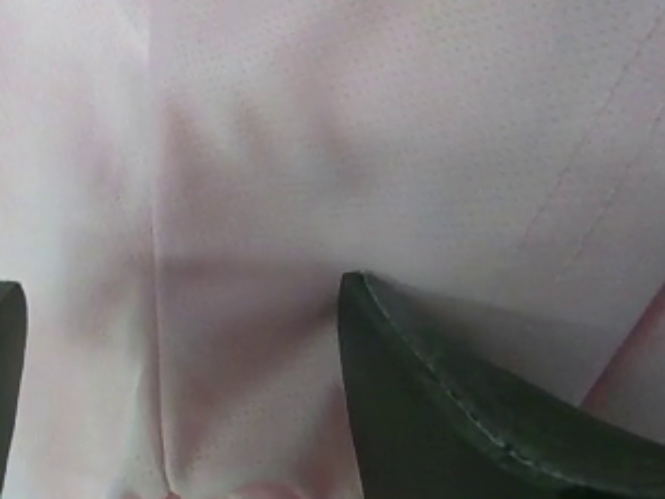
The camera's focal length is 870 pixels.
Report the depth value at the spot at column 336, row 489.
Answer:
159 mm
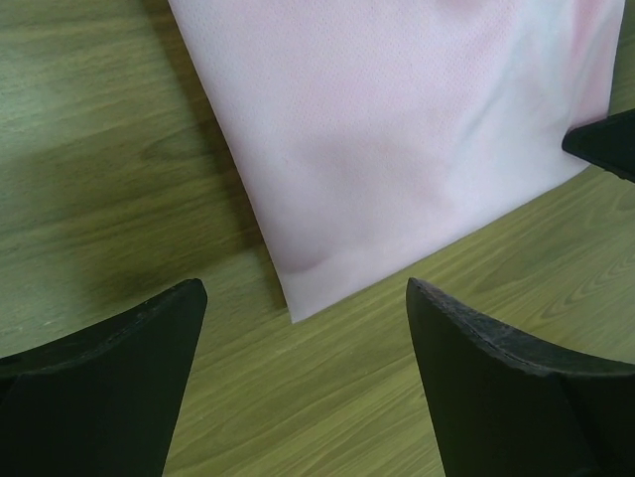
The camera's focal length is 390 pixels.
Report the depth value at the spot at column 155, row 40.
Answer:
130 mm
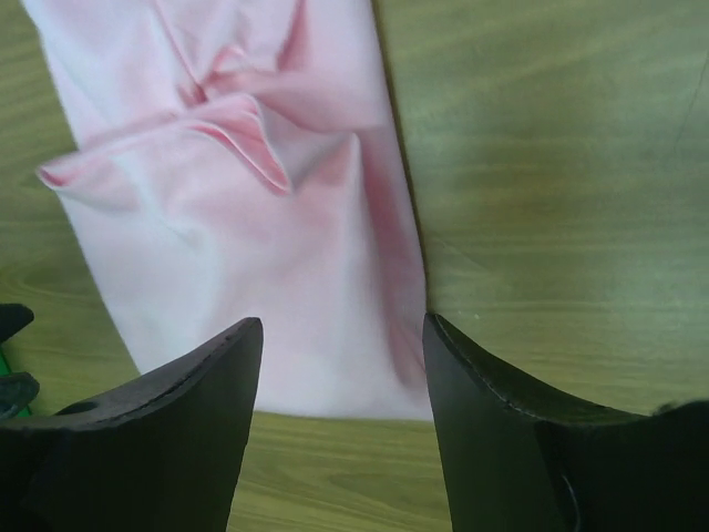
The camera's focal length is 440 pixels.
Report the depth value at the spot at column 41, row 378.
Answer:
381 mm
